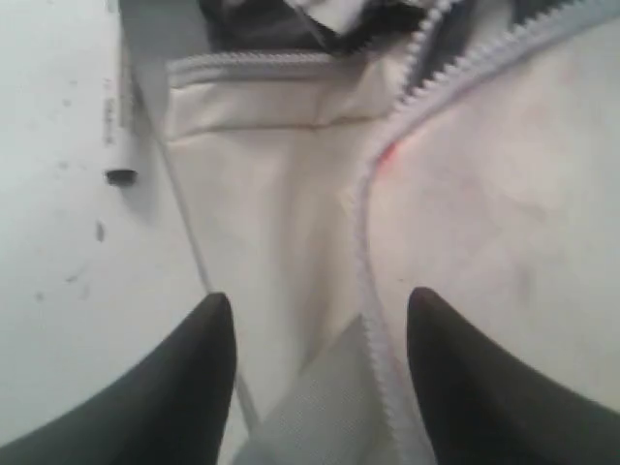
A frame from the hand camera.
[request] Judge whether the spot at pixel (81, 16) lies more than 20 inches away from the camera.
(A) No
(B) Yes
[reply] (A) No
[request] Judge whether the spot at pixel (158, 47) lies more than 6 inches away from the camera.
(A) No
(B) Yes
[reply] (B) Yes
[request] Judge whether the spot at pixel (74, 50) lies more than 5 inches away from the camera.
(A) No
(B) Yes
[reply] (B) Yes
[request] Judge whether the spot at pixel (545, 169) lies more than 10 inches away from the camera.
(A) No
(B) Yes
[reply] (A) No
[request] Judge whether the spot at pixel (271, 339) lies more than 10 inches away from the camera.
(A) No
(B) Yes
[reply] (A) No
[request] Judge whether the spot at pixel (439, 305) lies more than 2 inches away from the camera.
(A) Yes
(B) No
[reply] (A) Yes
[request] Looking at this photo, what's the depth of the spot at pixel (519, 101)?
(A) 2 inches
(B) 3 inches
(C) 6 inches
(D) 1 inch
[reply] (C) 6 inches
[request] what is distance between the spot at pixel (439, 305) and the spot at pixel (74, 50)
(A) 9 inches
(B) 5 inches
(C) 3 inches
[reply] (A) 9 inches
